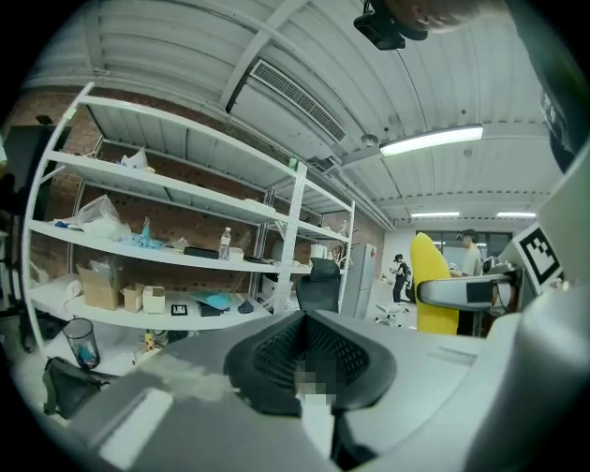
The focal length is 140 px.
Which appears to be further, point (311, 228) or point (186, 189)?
point (311, 228)

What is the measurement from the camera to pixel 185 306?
80.1cm

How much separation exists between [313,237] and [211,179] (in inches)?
57.73

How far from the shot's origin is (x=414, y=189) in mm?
2224

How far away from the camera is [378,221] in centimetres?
350.7

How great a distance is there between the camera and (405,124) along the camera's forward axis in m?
1.112

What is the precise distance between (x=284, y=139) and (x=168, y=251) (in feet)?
5.421

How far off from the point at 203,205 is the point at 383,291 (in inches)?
108.97

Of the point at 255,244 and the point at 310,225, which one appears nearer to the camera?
the point at 310,225

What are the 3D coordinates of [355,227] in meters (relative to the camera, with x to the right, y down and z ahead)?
(1.334, -0.199, 2.969)

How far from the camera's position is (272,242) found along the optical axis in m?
1.677

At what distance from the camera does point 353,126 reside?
4.677 feet

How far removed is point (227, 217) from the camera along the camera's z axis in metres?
1.339

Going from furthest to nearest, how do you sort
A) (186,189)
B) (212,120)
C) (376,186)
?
(376,186)
(212,120)
(186,189)

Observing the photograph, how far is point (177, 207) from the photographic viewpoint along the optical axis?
1.080 m

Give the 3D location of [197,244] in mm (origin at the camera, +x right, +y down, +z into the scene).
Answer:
(-934, 83, 1200)

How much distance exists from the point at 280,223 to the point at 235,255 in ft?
1.851
